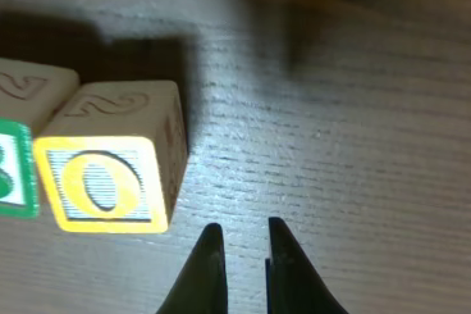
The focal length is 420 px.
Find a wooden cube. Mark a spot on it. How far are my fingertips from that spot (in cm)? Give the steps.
Where the fingertips would meet: pixel (233, 257), depth ~ 9.5 cm
Wooden cube: pixel (111, 144), depth ~ 9.5 cm
Forward = object depth - fingertip depth = 9.5 - 9.5 = 0.0 cm
Right of the fingertips ~ -2.8 cm
Down from the fingertips ~ -2.6 cm
Total distance = sqrt(forward**2 + right**2 + down**2) = sqrt(0.0**2 + (-2.8)**2 + (-2.6)**2) = 3.8 cm
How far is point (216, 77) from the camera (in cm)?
11.8
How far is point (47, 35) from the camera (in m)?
0.116
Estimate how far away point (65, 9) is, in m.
0.112
